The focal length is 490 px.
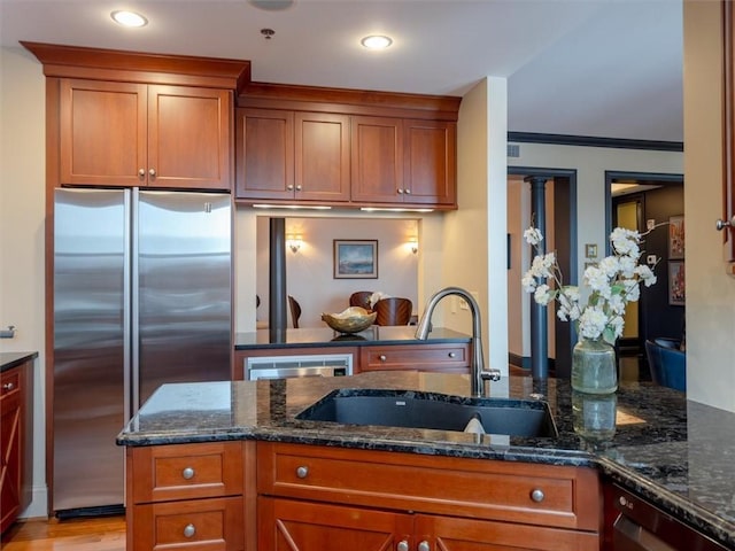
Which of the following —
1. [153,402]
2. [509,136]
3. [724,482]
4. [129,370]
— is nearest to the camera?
[724,482]

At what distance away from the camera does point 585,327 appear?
154 cm

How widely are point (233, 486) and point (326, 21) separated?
211 centimetres

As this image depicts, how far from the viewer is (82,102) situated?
9.00ft

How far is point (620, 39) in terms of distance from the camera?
271 centimetres

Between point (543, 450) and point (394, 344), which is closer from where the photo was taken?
point (543, 450)

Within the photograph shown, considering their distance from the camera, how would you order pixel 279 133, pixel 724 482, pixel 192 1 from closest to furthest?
pixel 724 482 → pixel 192 1 → pixel 279 133

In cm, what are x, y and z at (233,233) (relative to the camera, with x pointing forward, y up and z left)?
(296, 25, 81)

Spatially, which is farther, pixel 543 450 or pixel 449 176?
pixel 449 176

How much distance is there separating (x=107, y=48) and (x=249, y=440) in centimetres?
241

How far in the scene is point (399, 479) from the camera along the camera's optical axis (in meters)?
1.24

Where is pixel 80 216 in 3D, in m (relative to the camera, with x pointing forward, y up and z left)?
(2.62, 0.32, 1.54)

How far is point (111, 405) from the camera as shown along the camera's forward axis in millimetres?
2637

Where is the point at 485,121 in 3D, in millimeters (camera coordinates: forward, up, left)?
(3125, 990, -754)

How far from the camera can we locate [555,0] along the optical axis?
2.18 m

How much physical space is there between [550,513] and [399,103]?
2867 millimetres

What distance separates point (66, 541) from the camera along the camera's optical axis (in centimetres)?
245

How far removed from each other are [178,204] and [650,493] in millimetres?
2537

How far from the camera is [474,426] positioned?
145 centimetres

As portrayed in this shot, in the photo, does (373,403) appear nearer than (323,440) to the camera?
No

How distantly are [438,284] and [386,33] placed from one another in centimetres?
187

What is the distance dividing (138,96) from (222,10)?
854 millimetres

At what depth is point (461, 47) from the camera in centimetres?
267
